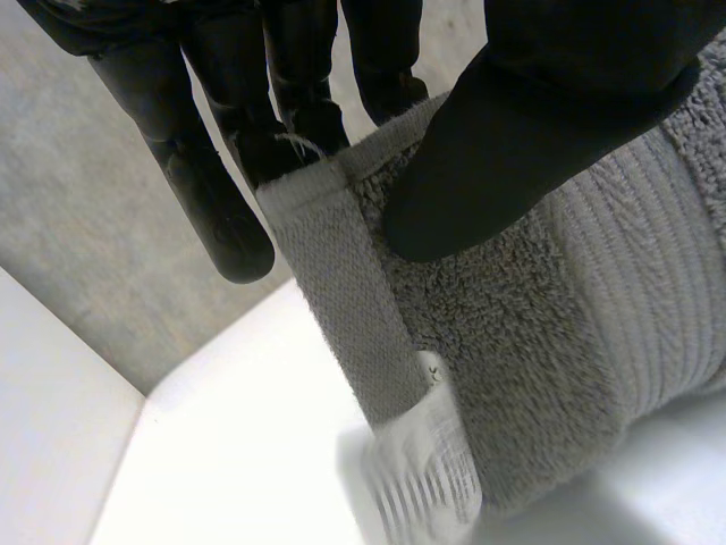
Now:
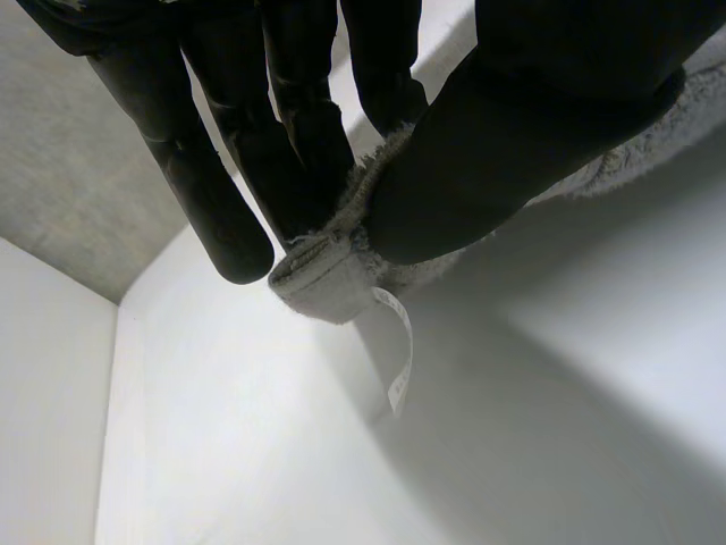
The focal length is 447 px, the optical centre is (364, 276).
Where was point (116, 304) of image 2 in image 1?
[144, 395]
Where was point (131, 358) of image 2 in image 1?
[136, 476]
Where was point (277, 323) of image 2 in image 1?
[323, 495]
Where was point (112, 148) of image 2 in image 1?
[179, 228]
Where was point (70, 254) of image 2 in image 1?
[110, 333]
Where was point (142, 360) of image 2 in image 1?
[147, 485]
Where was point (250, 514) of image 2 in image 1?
out of view
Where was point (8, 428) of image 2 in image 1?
out of view
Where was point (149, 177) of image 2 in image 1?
[209, 263]
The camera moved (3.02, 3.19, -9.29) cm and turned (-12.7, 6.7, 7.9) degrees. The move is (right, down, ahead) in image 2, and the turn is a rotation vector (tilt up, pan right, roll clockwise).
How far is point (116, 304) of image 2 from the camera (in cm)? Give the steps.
Match in image 1: (144, 395)
Lens distortion: small
Without the rotation = (144, 395) rotated by (12.7, -6.7, -7.9) degrees = (99, 331)
Parallax in y = 331 − 304 = 27 px
Pixels from centre = 331 − 276 = 55 px
Depth = (focal length × move down − pixels from centre × move ahead) / parallax = (447 × 3.19 − 55 × (-9.29)) / 27 = (1425.93 − (-510.95)) / 27 = 1936.88 / 27 = 71.7 cm
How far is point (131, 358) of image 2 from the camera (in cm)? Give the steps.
Match in image 1: (136, 476)
Lens distortion: small
Without the rotation = (136, 476) rotated by (12.7, -6.7, -7.9) degrees = (111, 407)
Parallax in y = 407 − 358 = 49 px
Pixels from centre = 407 − 276 = 131 px
Depth = (focal length × move down − pixels from centre × move ahead) / parallax = (447 × 3.19 − 131 × (-9.29)) / 49 = (1425.93 − (-1216.99)) / 49 = 2642.92 / 49 = 53.9 cm
